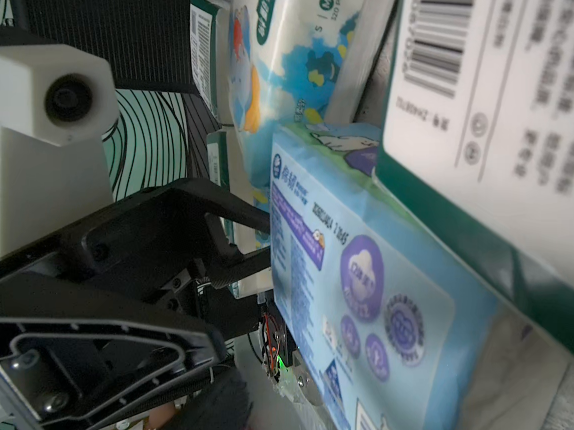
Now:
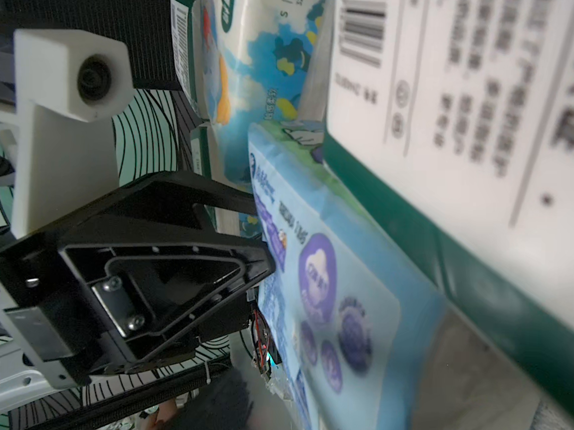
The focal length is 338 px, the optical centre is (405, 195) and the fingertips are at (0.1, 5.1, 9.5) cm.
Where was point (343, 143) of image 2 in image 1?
[404, 163]
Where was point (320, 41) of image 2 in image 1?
[349, 54]
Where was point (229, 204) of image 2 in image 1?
[245, 220]
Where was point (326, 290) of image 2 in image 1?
[372, 287]
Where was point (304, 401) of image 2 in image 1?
[335, 391]
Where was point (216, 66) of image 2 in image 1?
[247, 76]
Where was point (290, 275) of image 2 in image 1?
[328, 273]
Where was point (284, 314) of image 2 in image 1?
[311, 312]
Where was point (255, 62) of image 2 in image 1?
[288, 73]
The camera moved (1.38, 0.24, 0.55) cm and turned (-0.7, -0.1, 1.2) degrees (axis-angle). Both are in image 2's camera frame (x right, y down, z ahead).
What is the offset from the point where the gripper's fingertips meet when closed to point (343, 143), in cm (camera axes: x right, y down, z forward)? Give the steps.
Same point in image 1: (404, 163)
Lens distortion: small
Without the rotation = (404, 163) rotated by (0.7, 0.1, -1.2) degrees = (404, 159)
Disparity in x = 404 - 343 = 61 px
Pixels from centre = 404 - 405 = -1 px
Depth = (focal length * move right - pixels from centre * move ahead) / disparity = (338 * 1.38 - (-1) * 0.55) / 61 = (466.44 - (-0.55)) / 61 = 466.99 / 61 = 7.7 cm
Right of the camera = (x - centre x) * depth / focal length = (343 - 405) * 7.7 / 338 = -1.4 cm
Down from the camera = (y - centre y) * depth / focal length = (143 - 195) * 7.7 / 338 = -1.2 cm
Offset = (right, down, depth) - fingertips = (-1.4, -1.2, 7.7) - (0.1, 5.1, 9.5) = (-1.5, -6.3, -1.8) cm
Is that point where the fingertips would close? no
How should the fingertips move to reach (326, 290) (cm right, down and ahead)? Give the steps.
Same point in image 1: (372, 287)
Lens distortion: small
Without the rotation = (372, 287) rotated by (0.7, 0.1, -1.2) degrees = (375, 283)
Disparity in x = 375 - 326 = 49 px
Pixels from centre = 375 - 405 = -30 px
Depth = (focal length * move right - pixels from centre * move ahead) / disparity = (338 * 1.38 - (-30) * 0.55) / 49 = (466.44 - (-16.5)) / 49 = 482.94 / 49 = 9.9 cm
Right of the camera: about -2.3 cm
Down from the camera: about 2.6 cm
Offset = (right, down, depth) - fingertips = (-2.3, 2.6, 9.9) - (0.1, 5.1, 9.5) = (-2.4, -2.5, 0.4) cm
Is that point where the fingertips would close? no
